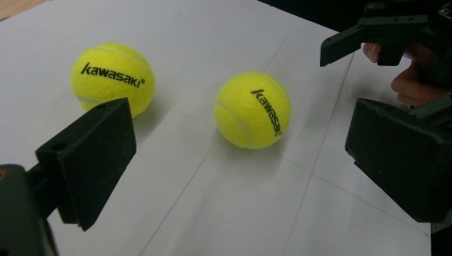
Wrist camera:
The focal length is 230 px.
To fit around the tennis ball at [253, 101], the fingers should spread 6.2 cm.
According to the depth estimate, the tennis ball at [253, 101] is 17.4 cm from the camera.
